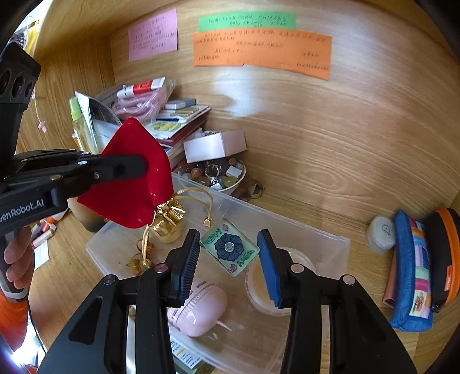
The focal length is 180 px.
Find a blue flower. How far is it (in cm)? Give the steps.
Location: (229, 246)
Edge pixels: (214, 243), (243, 250)
Span in pixels = √((243 − 214)² + (250 − 243)²) = 30 px
Actual span ≈ 2.0 cm
Depth = focal length × actual span / span in pixels = 180 × 2.0 / 30 = 12.0 cm
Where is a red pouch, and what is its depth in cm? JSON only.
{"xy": [128, 203], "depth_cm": 12.7}
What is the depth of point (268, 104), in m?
0.232
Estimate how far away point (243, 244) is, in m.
0.113
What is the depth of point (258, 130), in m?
0.266
